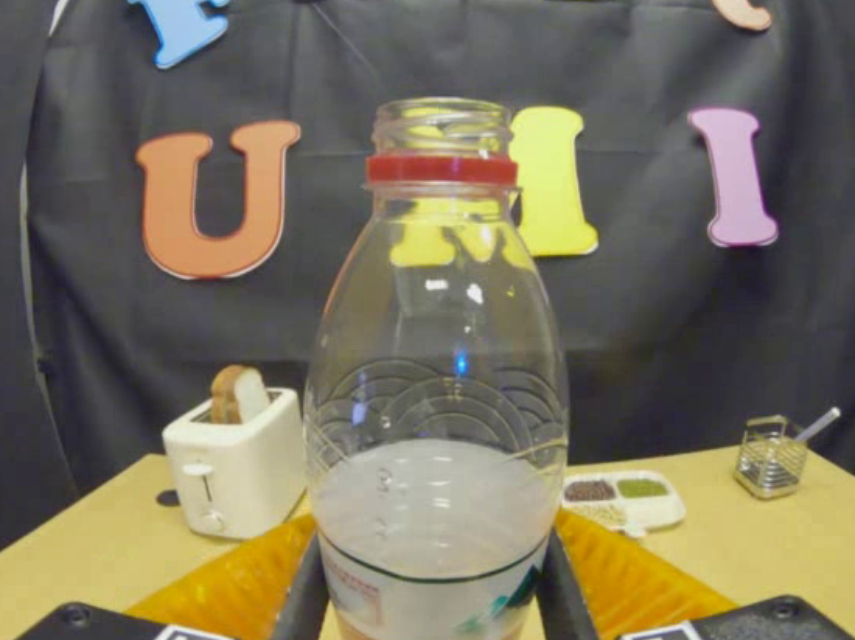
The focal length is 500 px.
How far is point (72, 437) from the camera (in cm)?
79.0
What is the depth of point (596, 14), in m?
0.749
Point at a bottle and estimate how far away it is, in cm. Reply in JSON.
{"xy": [437, 418], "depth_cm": 9.2}
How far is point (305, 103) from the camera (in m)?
0.778
